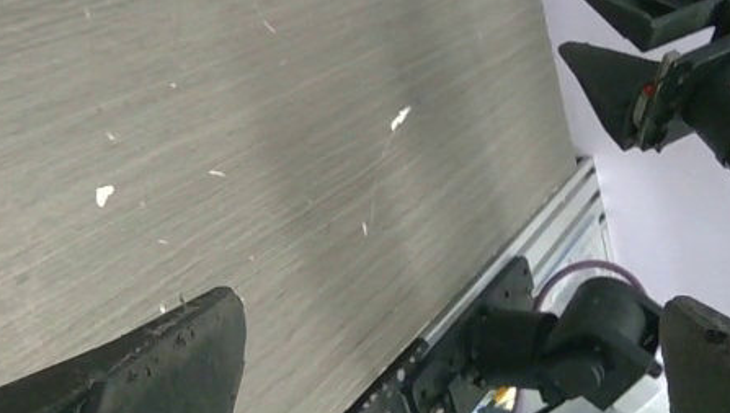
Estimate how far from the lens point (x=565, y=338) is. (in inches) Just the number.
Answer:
19.1
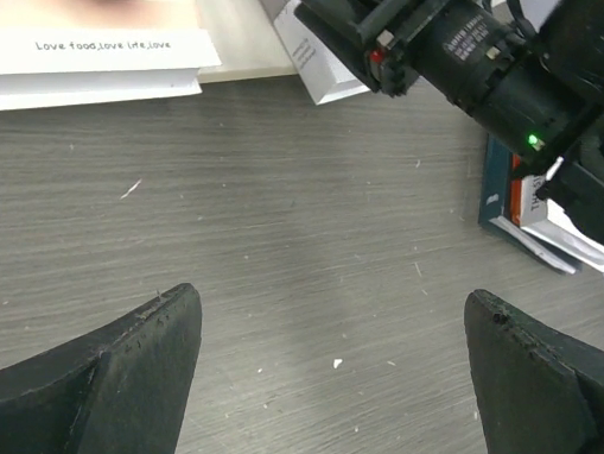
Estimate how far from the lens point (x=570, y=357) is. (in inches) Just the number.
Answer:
3.5
